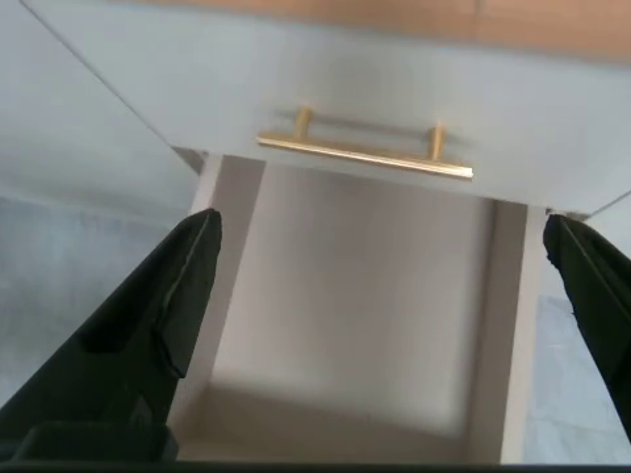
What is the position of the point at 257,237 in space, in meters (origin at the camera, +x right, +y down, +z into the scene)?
(-0.074, 0.001, 0.567)

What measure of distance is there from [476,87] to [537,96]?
3.4cm

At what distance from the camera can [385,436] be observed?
0.516 metres

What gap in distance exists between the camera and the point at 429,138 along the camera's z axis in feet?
0.966

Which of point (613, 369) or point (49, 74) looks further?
point (49, 74)

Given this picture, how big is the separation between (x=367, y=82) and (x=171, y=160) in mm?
278

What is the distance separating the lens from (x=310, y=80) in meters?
0.255

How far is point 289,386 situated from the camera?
21.37 inches

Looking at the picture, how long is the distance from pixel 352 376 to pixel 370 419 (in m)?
0.055

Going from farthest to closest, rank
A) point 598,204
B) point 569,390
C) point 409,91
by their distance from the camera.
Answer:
point 569,390, point 598,204, point 409,91

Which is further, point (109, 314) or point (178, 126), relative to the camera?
point (178, 126)

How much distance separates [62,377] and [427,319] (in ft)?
1.620

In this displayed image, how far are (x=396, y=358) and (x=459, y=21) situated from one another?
1.407 feet

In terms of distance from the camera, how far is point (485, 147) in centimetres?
29.6

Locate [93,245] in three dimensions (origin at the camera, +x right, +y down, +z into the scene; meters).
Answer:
(-0.471, 0.019, 0.966)

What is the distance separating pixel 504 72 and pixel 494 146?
8.8cm

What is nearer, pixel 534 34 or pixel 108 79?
pixel 534 34

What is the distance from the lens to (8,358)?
3.142ft

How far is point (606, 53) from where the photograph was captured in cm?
16.9

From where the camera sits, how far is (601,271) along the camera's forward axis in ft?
0.306

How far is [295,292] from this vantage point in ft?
1.834

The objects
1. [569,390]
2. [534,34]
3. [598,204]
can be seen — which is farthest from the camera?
[569,390]

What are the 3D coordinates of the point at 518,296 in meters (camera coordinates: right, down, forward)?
(0.196, 0.058, 0.399)
